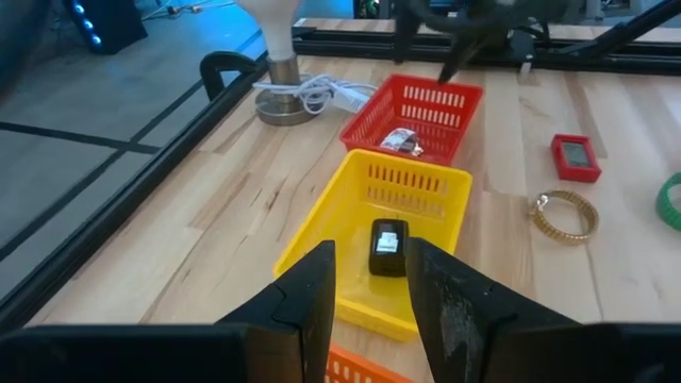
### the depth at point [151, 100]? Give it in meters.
2.43 m.

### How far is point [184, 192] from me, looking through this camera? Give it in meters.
0.39 m.

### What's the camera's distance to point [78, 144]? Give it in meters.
2.10 m.

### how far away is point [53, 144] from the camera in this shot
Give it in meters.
2.12 m.

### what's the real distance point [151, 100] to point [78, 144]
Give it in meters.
0.56 m.

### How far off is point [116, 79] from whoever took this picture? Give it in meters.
2.73 m.

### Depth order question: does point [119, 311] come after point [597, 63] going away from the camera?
No.

